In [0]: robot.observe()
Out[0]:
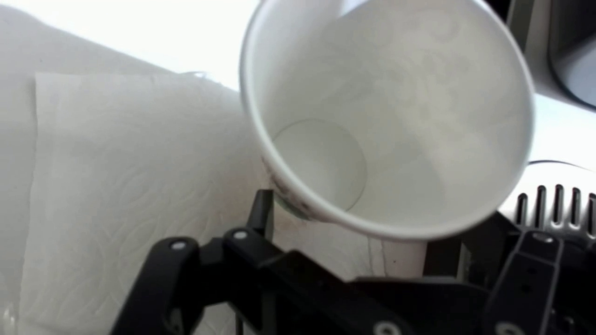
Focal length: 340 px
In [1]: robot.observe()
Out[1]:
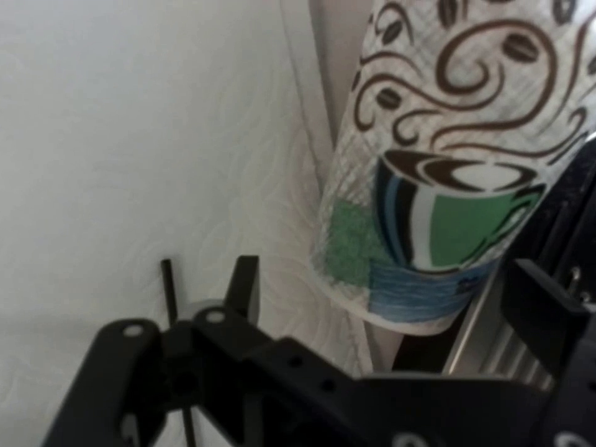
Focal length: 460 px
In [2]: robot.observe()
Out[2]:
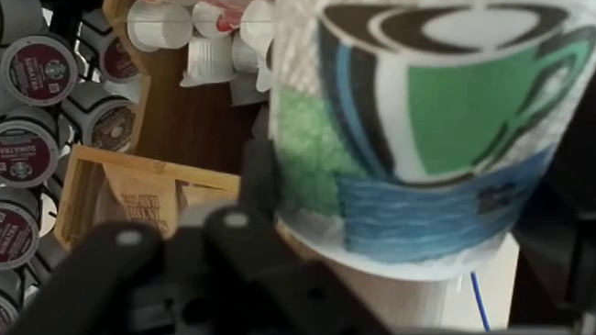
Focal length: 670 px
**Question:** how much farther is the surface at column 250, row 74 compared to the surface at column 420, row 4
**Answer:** By about 34.4 cm.

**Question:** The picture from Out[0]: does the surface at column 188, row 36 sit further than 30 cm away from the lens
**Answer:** no

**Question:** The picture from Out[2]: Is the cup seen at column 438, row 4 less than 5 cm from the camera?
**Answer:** no

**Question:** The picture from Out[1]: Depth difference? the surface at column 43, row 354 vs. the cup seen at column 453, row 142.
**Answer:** 6.8 cm behind.

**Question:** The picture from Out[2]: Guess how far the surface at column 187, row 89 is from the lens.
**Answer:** Close to 44.5 cm.

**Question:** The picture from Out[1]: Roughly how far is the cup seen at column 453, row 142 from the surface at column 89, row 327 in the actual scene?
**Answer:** Best guess: 15.6 cm.

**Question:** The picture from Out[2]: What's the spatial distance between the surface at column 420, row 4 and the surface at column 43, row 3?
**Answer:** Just about 47.7 cm.

